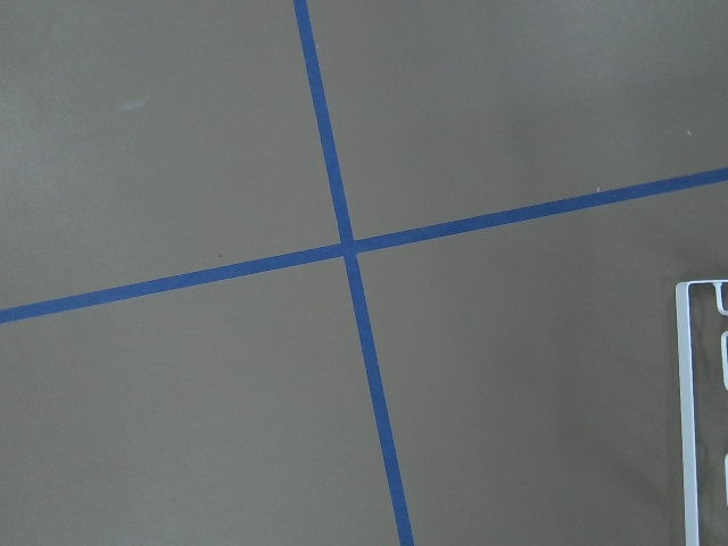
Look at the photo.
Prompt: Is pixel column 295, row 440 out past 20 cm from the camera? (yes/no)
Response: yes

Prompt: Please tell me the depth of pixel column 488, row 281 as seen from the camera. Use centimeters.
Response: 40.0 cm

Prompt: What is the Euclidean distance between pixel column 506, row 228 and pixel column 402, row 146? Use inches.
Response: 4.0 in

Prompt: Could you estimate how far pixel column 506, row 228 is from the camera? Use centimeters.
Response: 40.3 cm

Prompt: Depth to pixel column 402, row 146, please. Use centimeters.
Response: 40.6 cm

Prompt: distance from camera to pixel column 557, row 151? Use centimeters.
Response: 40.6 cm

